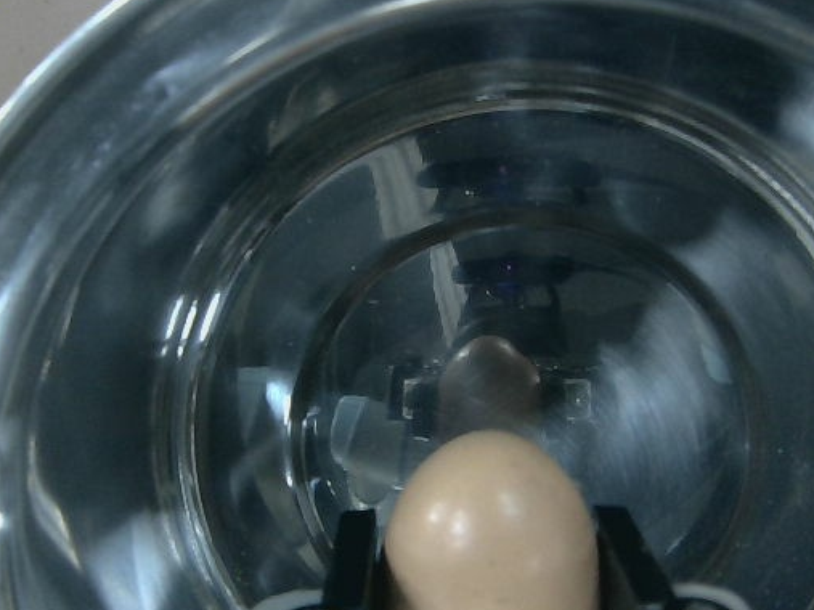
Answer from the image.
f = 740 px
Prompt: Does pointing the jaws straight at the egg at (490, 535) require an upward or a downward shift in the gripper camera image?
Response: For pointing at the egg at (490, 535), the required shift in the wrist image is up.

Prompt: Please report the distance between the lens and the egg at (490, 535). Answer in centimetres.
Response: Looking through the camera, the egg at (490, 535) is about 13.3 centimetres away.

